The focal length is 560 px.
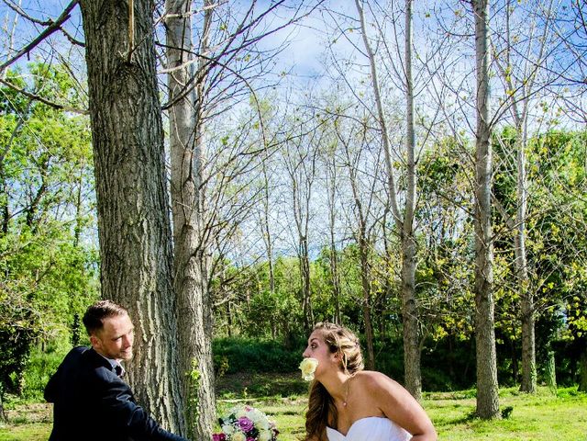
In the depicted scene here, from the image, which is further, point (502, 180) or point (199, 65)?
point (502, 180)

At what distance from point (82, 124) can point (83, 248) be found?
4.81 meters

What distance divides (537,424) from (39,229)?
51.2ft

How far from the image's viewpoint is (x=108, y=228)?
3.28 metres

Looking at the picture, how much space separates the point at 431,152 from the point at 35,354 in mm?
18949

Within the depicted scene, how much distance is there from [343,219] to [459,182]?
11.1 metres

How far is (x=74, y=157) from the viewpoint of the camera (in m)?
20.3

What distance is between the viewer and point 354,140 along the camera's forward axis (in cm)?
2284

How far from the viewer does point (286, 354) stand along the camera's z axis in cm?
2708

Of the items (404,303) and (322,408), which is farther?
(404,303)

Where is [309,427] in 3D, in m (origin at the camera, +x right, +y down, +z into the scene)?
(0.10, 1.26, 3.39)

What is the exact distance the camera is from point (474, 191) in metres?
10.8

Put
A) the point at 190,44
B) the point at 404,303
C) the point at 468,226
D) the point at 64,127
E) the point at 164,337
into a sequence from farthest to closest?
1. the point at 64,127
2. the point at 468,226
3. the point at 404,303
4. the point at 190,44
5. the point at 164,337

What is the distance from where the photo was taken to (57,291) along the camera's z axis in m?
20.6

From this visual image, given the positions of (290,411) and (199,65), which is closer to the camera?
(199,65)

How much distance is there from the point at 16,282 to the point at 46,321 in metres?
2.44

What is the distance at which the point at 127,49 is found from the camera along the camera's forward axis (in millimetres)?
3346

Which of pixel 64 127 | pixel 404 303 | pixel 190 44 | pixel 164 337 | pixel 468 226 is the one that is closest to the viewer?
pixel 164 337

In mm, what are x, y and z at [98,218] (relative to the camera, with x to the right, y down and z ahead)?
(-1187, -14, 3381)

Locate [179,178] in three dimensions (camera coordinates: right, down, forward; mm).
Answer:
(-1514, -553, 7363)

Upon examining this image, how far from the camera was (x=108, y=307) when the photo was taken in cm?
299

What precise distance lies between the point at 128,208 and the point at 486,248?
9345mm

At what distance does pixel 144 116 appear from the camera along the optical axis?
11.0 feet
